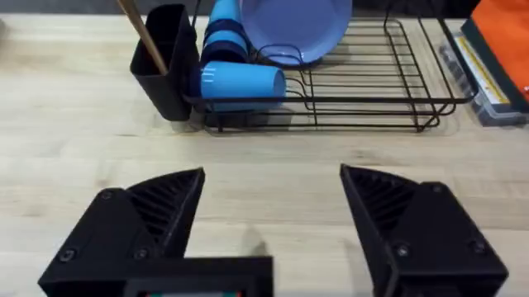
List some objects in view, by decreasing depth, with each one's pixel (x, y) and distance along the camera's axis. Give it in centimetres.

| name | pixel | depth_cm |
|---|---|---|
| black wire dish rack | [388, 73] | 54.8 |
| purple plate | [287, 32] | 51.6 |
| black utensil holder | [169, 27] | 46.8 |
| clear plastic case | [490, 106] | 46.1 |
| blue plastic cup | [226, 40] | 45.8 |
| wooden stick | [159, 63] | 41.3 |
| blue plastic cup | [216, 79] | 41.0 |

